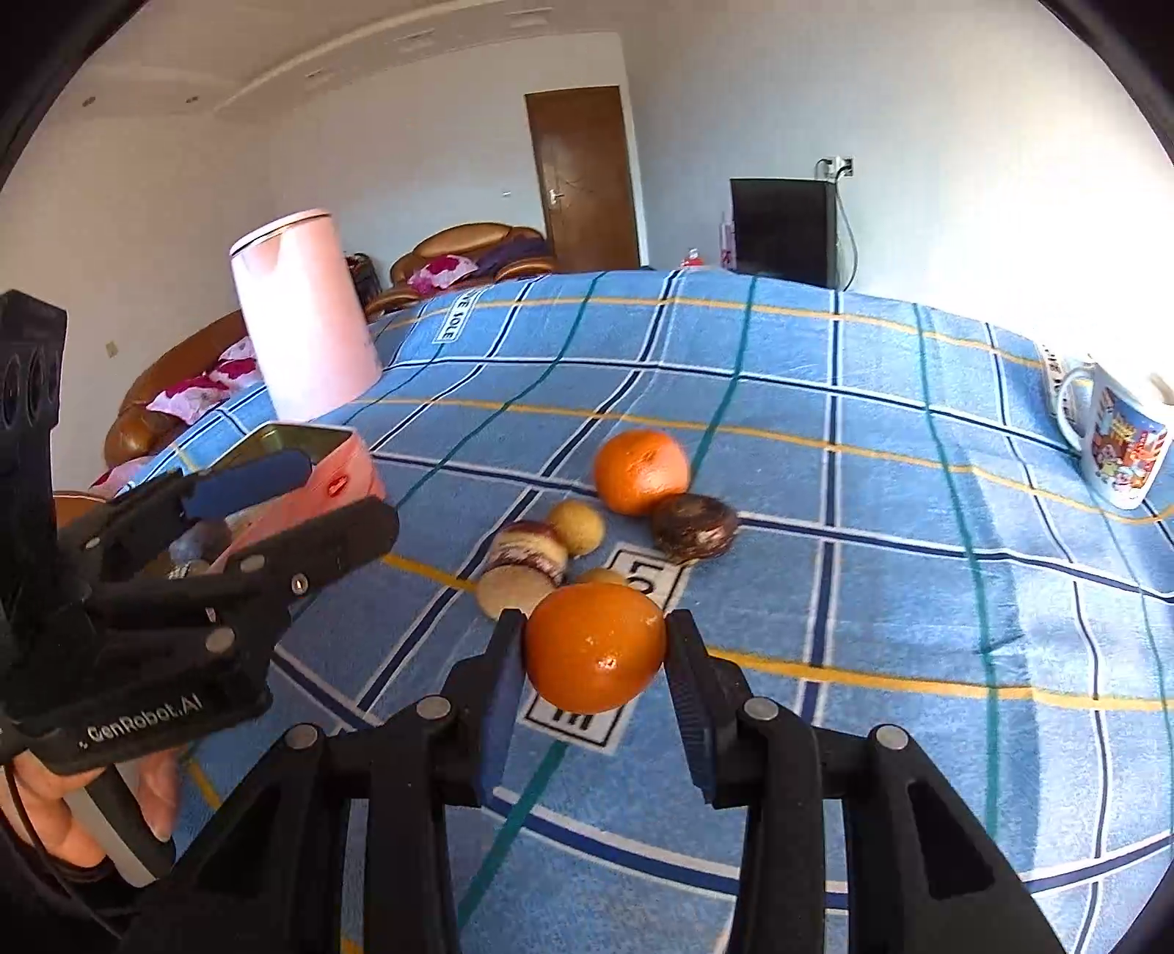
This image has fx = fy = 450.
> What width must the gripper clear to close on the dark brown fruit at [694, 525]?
around 4 cm
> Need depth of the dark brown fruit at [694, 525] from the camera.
around 18 cm
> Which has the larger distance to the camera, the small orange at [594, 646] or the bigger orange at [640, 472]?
the bigger orange
